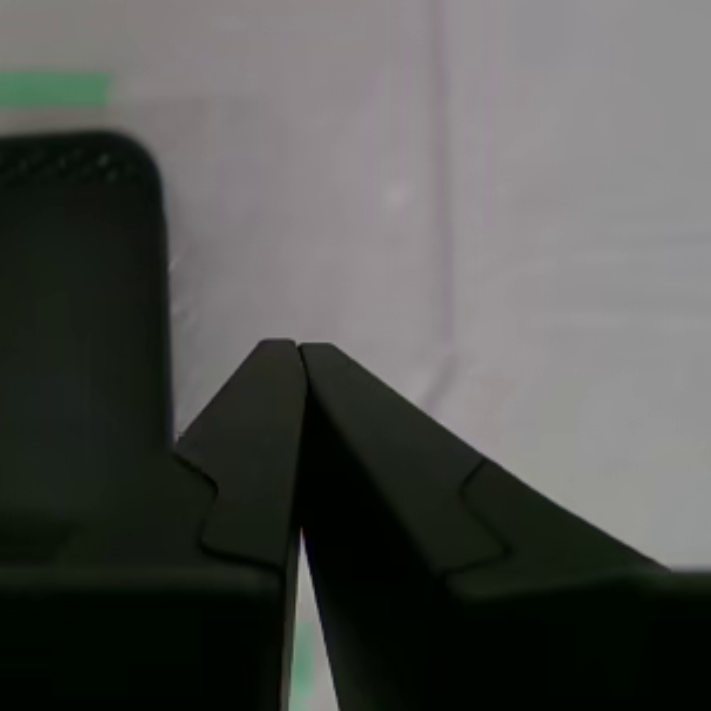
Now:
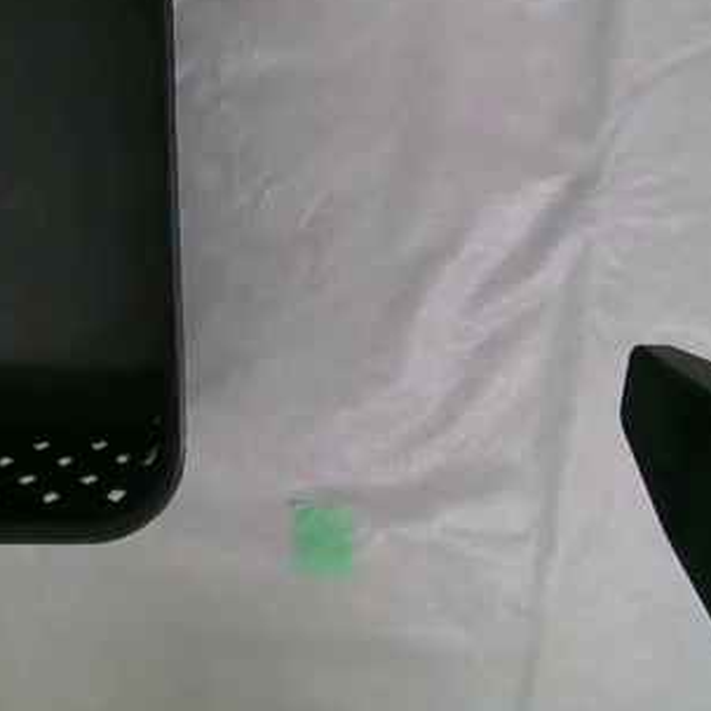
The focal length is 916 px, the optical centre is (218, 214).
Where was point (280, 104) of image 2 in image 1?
[242, 324]
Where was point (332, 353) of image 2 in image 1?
hidden
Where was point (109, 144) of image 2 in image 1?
[129, 353]
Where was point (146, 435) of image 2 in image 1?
hidden
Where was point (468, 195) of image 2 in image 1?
hidden
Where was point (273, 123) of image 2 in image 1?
[237, 337]
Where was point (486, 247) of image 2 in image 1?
hidden
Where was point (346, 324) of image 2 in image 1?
hidden
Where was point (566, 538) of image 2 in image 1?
hidden
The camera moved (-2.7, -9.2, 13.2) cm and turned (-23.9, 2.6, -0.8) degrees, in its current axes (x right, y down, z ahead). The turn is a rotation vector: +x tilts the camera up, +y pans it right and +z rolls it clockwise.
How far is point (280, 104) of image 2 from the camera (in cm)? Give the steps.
Same point in image 1: (242, 324)
Lens distortion: small
Corrected for the turn = (242, 324) rotated by (23.9, -2.6, 0.8) degrees = (201, -67)
Disparity in y = -67 - 104 = -171 px
Pixels from centre = -67 - 214 = -281 px
Depth = (focal length * move down - pixels from centre * move ahead) / disparity = (916 * (-9.2) - (-281) * 13.2) / (-171) = (-8427.2 - (-3709.2)) / (-171) = -4718 / (-171) = 27.6 cm
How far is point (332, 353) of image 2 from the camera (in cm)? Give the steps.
Same point in image 1: hidden, so can't triangulate
Depth ~ 29.4 cm
